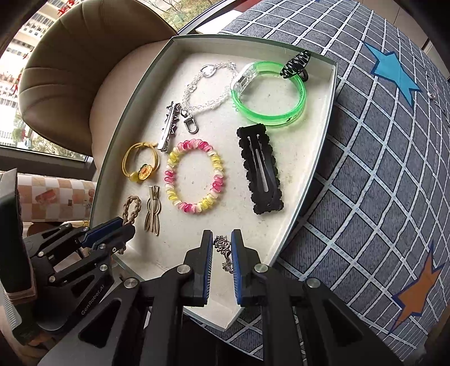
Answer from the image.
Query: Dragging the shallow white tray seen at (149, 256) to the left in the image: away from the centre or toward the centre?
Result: away from the centre
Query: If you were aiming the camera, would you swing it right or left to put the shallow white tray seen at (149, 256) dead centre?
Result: left
